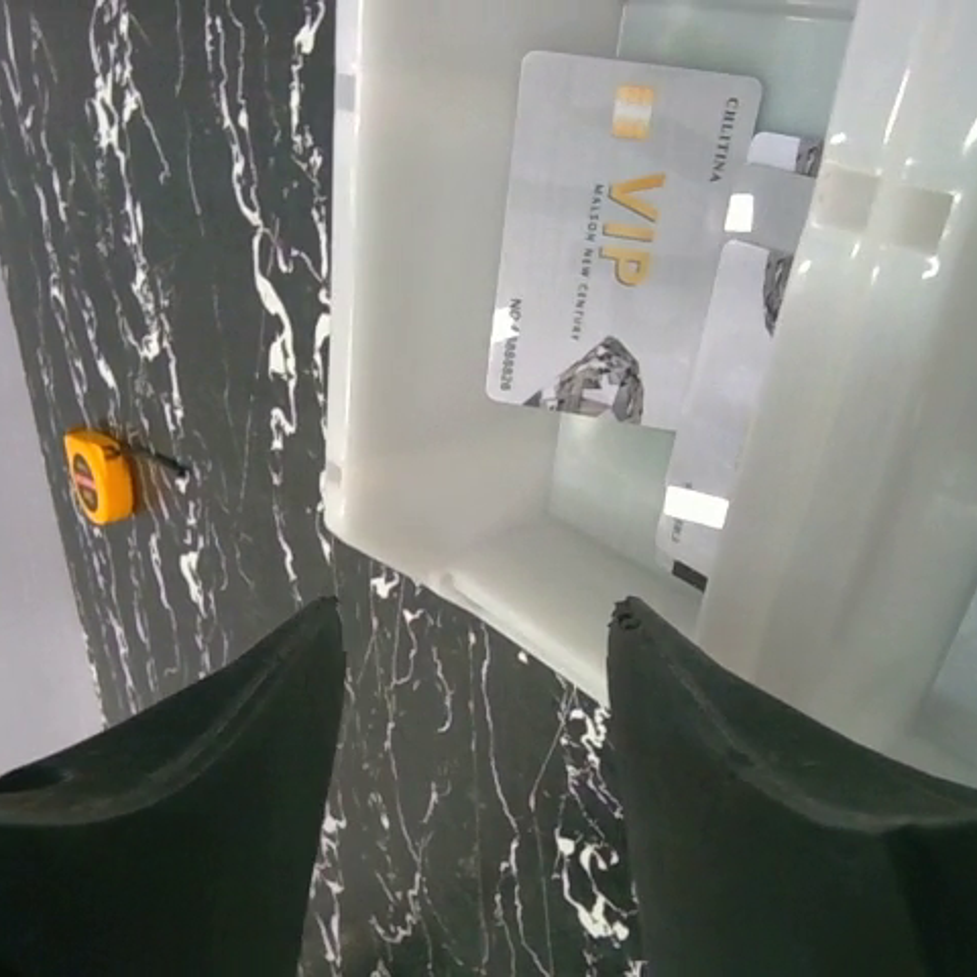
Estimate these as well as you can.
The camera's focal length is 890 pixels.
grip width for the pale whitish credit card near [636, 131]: 2.0 inches
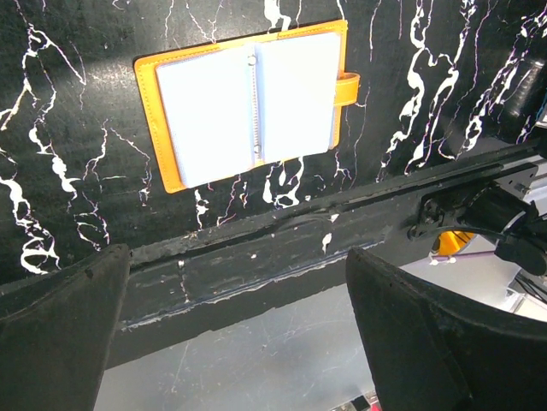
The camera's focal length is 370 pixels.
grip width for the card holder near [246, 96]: 3.8 inches
